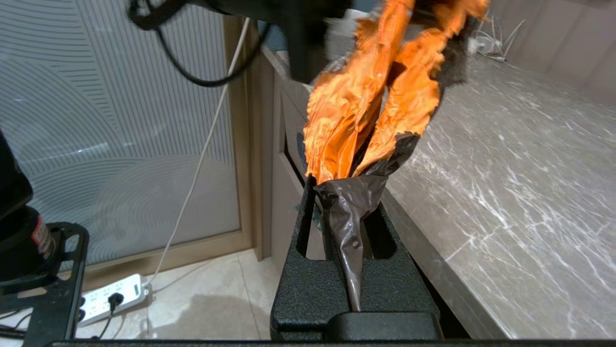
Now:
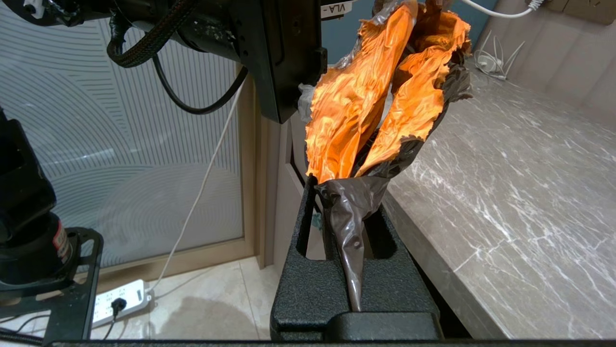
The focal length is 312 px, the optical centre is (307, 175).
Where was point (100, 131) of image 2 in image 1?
[87, 124]
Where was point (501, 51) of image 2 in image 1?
[500, 31]
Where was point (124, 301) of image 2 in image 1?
[121, 296]
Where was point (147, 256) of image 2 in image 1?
[144, 250]
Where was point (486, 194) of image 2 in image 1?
[482, 179]
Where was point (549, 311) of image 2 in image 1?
[547, 301]
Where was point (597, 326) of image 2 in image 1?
[599, 316]
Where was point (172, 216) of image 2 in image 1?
[167, 209]
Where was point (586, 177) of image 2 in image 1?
[588, 159]
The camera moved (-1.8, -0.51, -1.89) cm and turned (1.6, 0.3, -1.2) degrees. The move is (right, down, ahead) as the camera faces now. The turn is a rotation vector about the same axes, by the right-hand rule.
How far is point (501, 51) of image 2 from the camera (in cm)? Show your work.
Same point in image 1: (500, 31)
Lens distortion: small
With the camera's turn undone = (500, 31) rotated by (-1.6, -0.3, 1.2) degrees = (498, 46)
Shift in y = 46 - 51 = -5 px, too small to triangulate
Depth by eye ≈ 73.5 cm
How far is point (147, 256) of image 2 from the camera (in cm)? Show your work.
Same point in image 1: (144, 250)
Lens distortion: small
With the camera's turn undone = (144, 250) rotated by (-1.6, -0.3, 1.2) degrees = (139, 256)
Shift in x = 139 - 147 = -8 px, too small to triangulate
Depth by eye ≈ 109.7 cm
